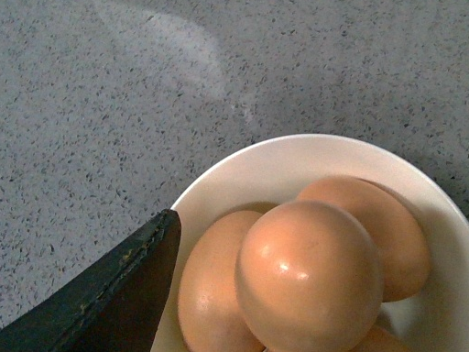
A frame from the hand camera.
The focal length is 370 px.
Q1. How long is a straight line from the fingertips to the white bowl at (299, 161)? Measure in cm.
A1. roughly 5.1 centimetres

